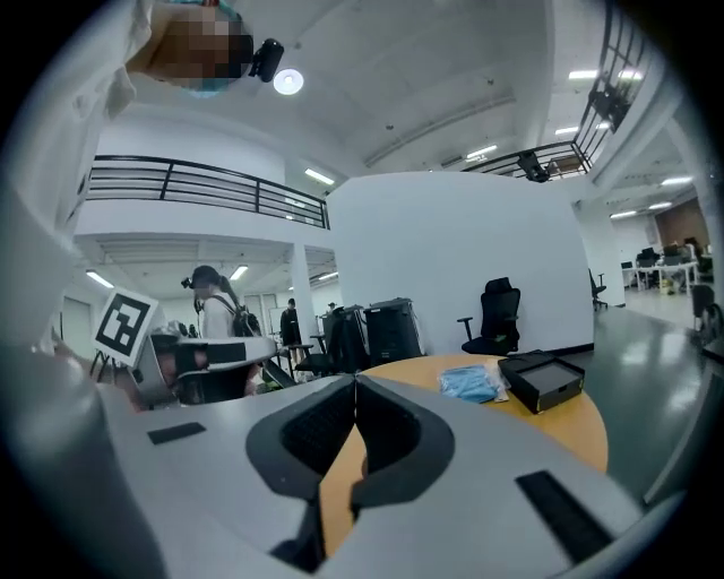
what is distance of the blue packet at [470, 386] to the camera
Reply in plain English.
From where the picture was taken, the blue packet at [470, 386] is about 1.6 feet away.
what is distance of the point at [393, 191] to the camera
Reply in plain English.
From where the picture was taken, the point at [393, 191] is about 7.9 feet away.
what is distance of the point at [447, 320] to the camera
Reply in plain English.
From where the picture was taken, the point at [447, 320] is about 6.8 feet away.
